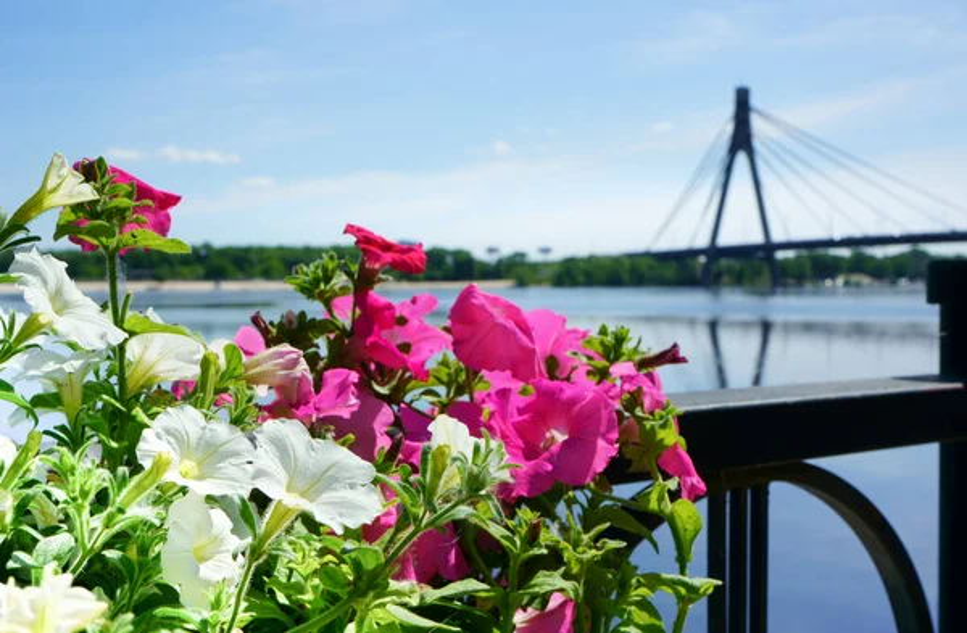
Whats the length of the white petunia flower at [315, 475]
(in mm)
Approximately 68 millimeters.

How distant is the flower stem at [116, 322] from the white petunia flower at [315, 475] (mm)?
Around 152 millimeters.

